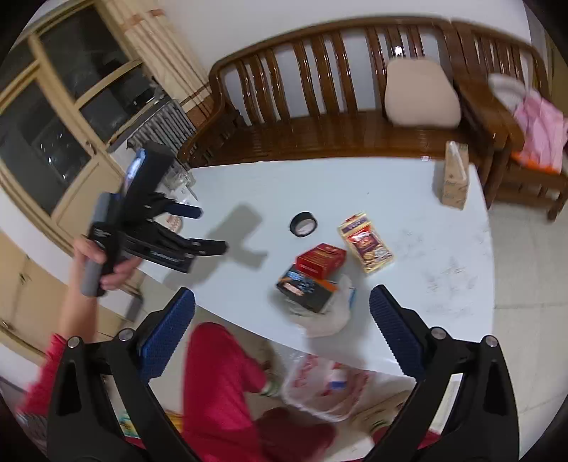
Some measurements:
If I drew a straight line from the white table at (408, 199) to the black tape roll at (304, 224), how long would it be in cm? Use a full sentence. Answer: From the white table at (408, 199) to the black tape roll at (304, 224) it is 23.7 centimetres.
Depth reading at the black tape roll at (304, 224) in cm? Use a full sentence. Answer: The distance from the camera to the black tape roll at (304, 224) is 44.2 centimetres.
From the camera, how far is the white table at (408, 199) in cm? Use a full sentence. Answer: The picture puts the white table at (408, 199) at a depth of 41.6 centimetres.
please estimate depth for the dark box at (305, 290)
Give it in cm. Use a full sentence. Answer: In camera coordinates, the dark box at (305, 290) has a depth of 33.6 centimetres.
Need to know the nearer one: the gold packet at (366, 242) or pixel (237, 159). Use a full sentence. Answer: Looking at the gold packet at (366, 242) and pixel (237, 159), what sits nearer the lens is the gold packet at (366, 242).
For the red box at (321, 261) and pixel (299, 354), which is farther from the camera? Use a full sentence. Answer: Between the red box at (321, 261) and pixel (299, 354), the object deeper in the scene is pixel (299, 354).
